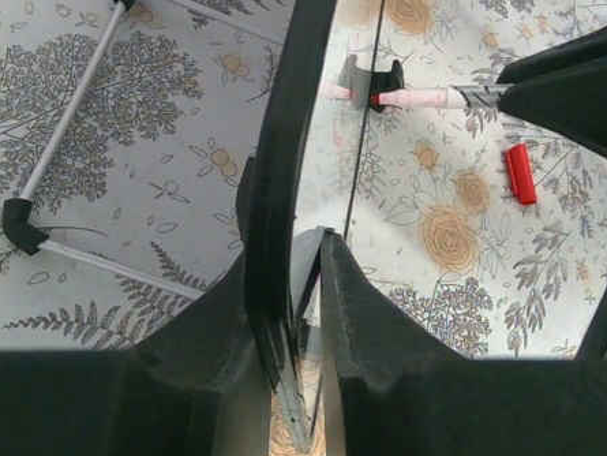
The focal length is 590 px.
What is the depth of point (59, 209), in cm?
25.6
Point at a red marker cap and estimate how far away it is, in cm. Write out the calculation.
Pixel: (519, 153)
Edge pixels: (514, 146), (526, 205)
Size in pixels = √((526 - 514)² + (205 - 146)²) = 60 px
Actual size ≈ 4.1 cm
Distance from the camera = focal length · actual size / size in pixels = 590 · 4.1 / 60 = 40.3 cm
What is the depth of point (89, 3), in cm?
30.3
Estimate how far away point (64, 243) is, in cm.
25.1
